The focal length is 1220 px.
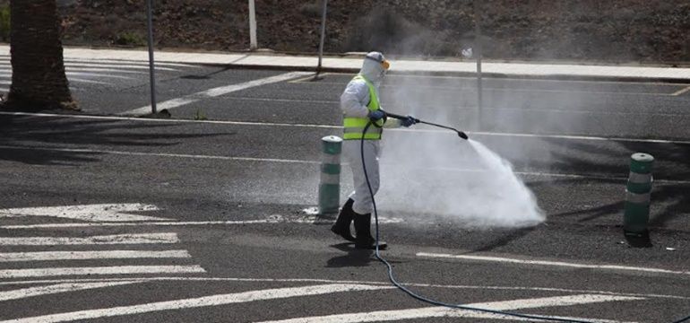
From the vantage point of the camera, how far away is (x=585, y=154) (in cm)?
1759

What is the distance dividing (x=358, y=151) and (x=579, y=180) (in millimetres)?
4686

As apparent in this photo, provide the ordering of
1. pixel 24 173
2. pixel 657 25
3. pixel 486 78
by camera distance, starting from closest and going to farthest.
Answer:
1. pixel 24 173
2. pixel 486 78
3. pixel 657 25

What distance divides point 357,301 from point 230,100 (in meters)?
13.9

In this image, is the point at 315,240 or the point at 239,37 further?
the point at 239,37

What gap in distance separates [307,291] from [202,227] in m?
3.01

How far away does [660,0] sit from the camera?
33.4 m

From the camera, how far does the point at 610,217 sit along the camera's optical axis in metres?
13.7

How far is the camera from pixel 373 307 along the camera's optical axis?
9820 mm

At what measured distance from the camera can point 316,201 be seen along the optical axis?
47.5 feet

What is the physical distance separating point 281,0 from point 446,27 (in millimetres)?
5646

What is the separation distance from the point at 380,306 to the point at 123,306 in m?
2.06

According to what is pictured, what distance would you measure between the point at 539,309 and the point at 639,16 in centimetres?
2395

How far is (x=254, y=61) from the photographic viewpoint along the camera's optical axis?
96.9 ft

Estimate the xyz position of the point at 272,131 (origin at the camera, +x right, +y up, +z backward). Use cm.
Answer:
(-115, 48, -1950)

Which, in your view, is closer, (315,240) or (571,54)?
(315,240)

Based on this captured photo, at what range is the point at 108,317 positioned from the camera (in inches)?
374

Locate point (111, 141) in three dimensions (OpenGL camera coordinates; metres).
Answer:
(-3.51, 0.30, -18.38)

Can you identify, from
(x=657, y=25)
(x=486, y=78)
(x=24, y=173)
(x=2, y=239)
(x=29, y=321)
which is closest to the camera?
(x=29, y=321)

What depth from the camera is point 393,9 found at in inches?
1348

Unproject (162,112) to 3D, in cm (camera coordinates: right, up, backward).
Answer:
(-317, 85, -2125)

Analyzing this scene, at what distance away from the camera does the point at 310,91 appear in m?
24.9
